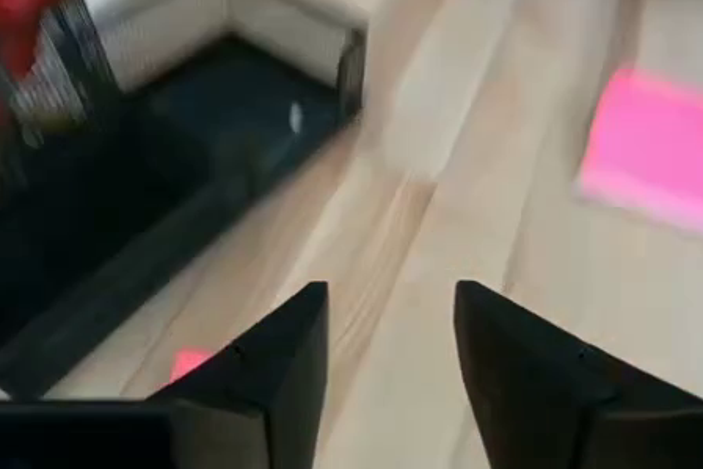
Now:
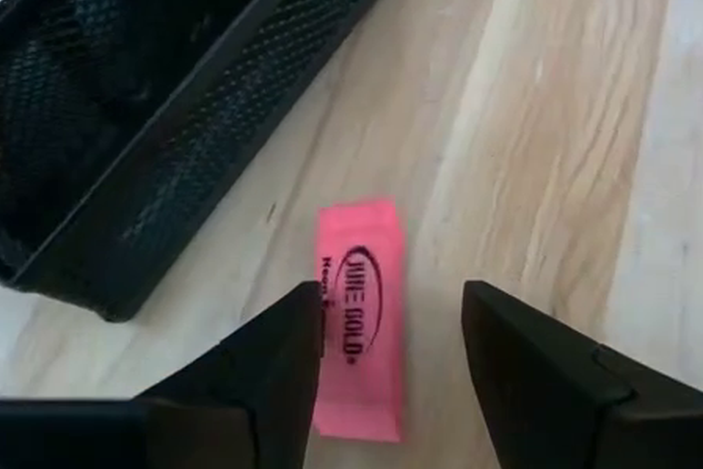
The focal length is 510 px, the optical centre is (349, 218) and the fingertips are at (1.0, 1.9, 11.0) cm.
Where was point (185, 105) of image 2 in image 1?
[114, 270]
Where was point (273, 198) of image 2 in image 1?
[147, 336]
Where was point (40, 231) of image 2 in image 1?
out of view
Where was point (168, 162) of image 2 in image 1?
[90, 304]
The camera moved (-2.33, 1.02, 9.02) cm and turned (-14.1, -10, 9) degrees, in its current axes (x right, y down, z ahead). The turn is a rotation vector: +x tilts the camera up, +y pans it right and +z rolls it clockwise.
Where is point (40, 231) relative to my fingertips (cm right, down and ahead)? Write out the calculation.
Match in image 1: out of view, so can't triangulate
Estimated depth ≈ 12.5 cm
Right of the camera = (x - centre x) × depth / focal length = (40 - 349) × 12.5 / 510 = -7.6 cm
Down from the camera = (y - centre y) × depth / focal length = (231 - 218) × 12.5 / 510 = 0.3 cm
Offset = (right, down, depth) - fingertips = (-7.6, 0.3, 12.5) - (1.0, 1.9, 11.0) = (-8.6, -1.6, 1.5) cm
Between the fingers? no
